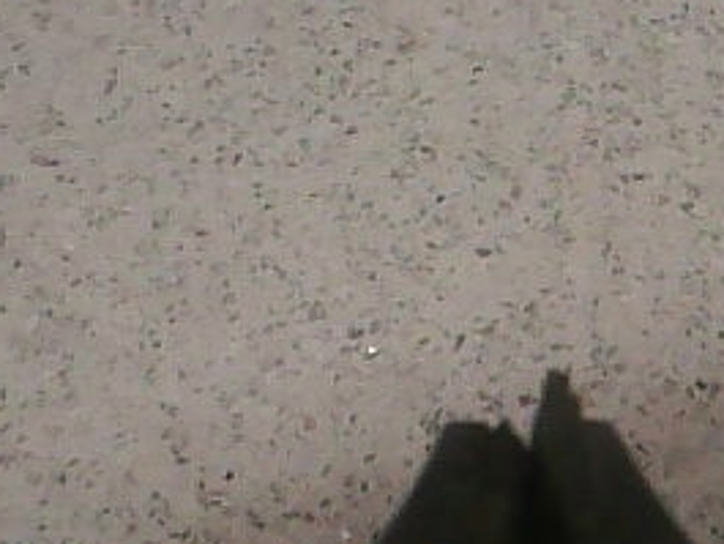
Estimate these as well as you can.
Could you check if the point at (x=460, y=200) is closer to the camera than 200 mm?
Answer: No
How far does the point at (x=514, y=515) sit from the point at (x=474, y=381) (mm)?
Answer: approx 169 mm
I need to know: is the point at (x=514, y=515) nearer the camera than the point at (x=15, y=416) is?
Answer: Yes
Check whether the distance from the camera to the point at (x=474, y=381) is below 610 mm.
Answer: Yes
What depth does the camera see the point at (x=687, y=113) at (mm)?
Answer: That's 290 mm.
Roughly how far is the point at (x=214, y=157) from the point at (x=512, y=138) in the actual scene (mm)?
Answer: Approximately 66 mm.
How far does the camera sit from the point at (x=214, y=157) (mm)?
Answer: About 303 mm from the camera.
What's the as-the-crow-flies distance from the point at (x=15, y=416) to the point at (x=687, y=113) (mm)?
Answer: approx 155 mm
